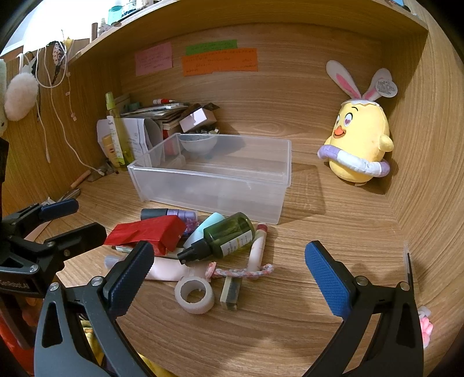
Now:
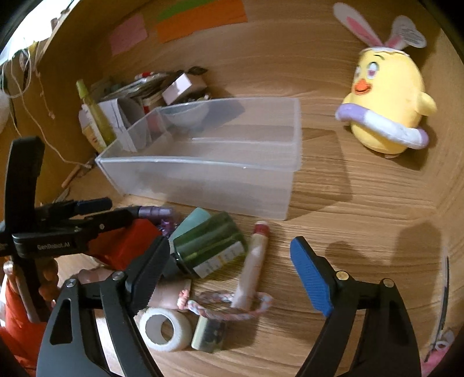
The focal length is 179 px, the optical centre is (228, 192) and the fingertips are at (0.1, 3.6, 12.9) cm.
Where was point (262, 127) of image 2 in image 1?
[259, 160]
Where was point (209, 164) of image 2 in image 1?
[223, 179]
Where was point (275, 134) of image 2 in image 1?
[270, 167]
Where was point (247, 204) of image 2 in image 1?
[250, 212]
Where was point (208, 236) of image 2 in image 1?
[229, 227]
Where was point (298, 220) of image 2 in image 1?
[286, 225]
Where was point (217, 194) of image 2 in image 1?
[227, 204]
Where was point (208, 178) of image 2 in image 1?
[220, 191]
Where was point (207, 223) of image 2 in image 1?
[228, 219]
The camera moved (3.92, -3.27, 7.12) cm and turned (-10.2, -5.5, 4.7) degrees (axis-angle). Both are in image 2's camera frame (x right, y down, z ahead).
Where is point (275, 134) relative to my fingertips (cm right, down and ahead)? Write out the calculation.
Same point in image 1: (270, 167)
Lens distortion: too large to triangulate
Depth by eye ≈ 26.7 cm
Right of the camera ≈ 7.4 cm
Down from the camera ≈ -9.1 cm
From the fingertips = (right, down, depth) − fingertips = (7.4, -9.1, 26.7) − (0.1, 3.6, 12.9) = (7.3, -12.7, 13.8) cm
Would the fingertips close on that exact spot? no
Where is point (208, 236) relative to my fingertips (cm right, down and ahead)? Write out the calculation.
Same point in image 1: (229, 227)
Lens distortion: small
With the camera's turn undone = (229, 227) rotated by (10.2, 5.5, -4.7) degrees = (248, 194)
Disparity in y = 194 − 236 = -42 px
Pixels from centre = 194 − 192 = 2 px
Depth = (focal length × move down − pixels from centre × move ahead) ÷ disparity = (179 × (-3.27) − 2 × 7.12) ÷ (-42) = (-585.33 − 14.24) ÷ (-42) = -599.57 ÷ (-42) = 14.3 cm
Right of the camera = (x − centre x) × depth ÷ focal length = (208 − 228) × 14.3 ÷ 179 = -1.6 cm
Down from the camera = (y − centre y) × depth ÷ focal length = (236 − 192) × 14.3 ÷ 179 = 3.5 cm
From the fingertips = (right, down, depth) − fingertips = (-1.6, 3.5, 14.3) − (0.1, 3.6, 12.9) = (-1.7, -0.1, 1.4) cm
Would the fingertips close on that exact spot? maybe
